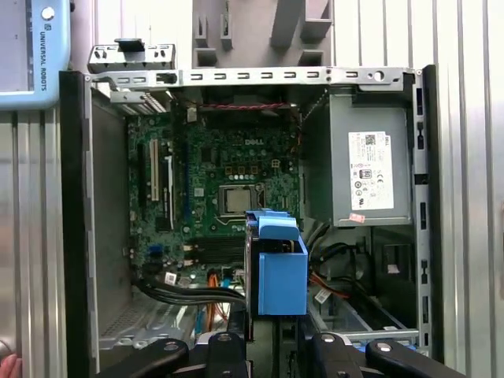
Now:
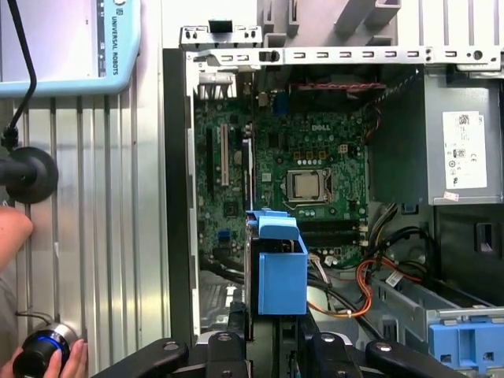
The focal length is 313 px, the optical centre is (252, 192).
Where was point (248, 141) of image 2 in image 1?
[169, 158]
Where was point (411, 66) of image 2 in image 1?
[316, 86]
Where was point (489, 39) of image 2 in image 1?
[427, 53]
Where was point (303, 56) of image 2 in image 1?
[200, 77]
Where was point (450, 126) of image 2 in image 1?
[355, 146]
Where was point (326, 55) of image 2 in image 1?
[224, 76]
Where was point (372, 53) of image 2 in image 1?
[270, 74]
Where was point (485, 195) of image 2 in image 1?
[392, 216]
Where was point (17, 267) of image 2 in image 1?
out of view
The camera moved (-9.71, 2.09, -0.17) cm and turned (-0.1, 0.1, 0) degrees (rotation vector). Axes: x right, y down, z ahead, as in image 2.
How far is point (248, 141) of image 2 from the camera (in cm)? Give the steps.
Same point in image 1: (169, 158)
Lens distortion: small
With the camera's turn undone = (169, 158) rotated by (0.1, -0.1, 0) degrees = (168, 157)
Disparity in x = 168 − 248 = -80 px
Pixels from centre = 168 − 252 = -84 px
Depth = (focal length × move right − pixels from centre × move ahead) ÷ disparity = (313 × (-9.71) − (-84) × (-0.17)) ÷ (-80) = (-3039.23 − 14.28) ÷ (-80) = -3053.51 ÷ (-80) = 38.2 cm
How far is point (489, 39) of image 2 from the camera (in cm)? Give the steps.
Same point in image 1: (427, 53)
Lens distortion: small
With the camera's turn undone = (427, 53) rotated by (0.1, -0.1, 0) degrees = (426, 52)
Disparity in x = 426 − 489 = -63 px
Pixels from centre = 426 − 252 = 174 px
Depth = (focal length × move right − pixels from centre × move ahead) ÷ disparity = (313 × (-9.71) − 174 × (-0.17)) ÷ (-63) = (-3039.23 − (-29.58)) ÷ (-63) = -3009.65 ÷ (-63) = 47.8 cm
